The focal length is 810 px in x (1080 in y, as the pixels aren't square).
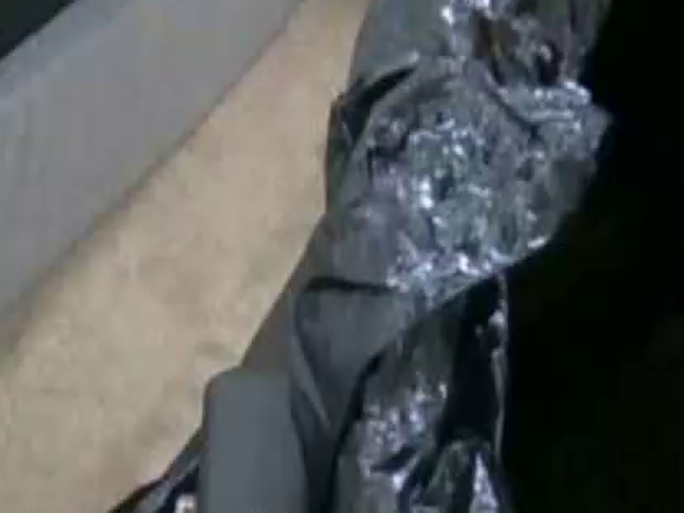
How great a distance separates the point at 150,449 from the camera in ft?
2.090

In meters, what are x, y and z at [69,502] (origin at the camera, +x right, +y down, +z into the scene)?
(-0.207, 0.140, 0.583)

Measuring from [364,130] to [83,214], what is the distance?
651mm

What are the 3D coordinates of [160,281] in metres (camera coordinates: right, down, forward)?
(-0.174, 0.018, 0.759)

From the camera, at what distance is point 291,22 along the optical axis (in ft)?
3.773

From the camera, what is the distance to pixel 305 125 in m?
1.000

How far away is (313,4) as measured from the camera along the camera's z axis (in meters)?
1.198

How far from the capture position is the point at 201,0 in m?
0.820

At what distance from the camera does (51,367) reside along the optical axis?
25.73 inches

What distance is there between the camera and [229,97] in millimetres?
983

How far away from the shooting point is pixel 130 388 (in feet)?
2.195

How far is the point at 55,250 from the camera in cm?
70.3

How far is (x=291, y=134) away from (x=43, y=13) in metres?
0.416

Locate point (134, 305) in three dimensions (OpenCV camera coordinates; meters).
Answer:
(-0.193, 0.033, 0.730)

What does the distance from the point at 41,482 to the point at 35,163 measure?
0.619 ft
